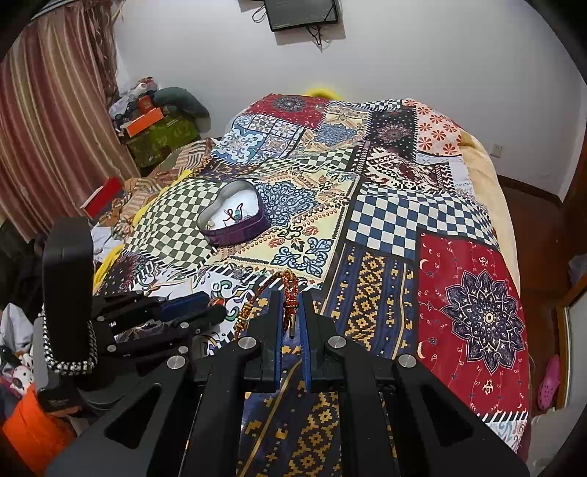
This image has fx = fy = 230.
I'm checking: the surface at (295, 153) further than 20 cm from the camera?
yes
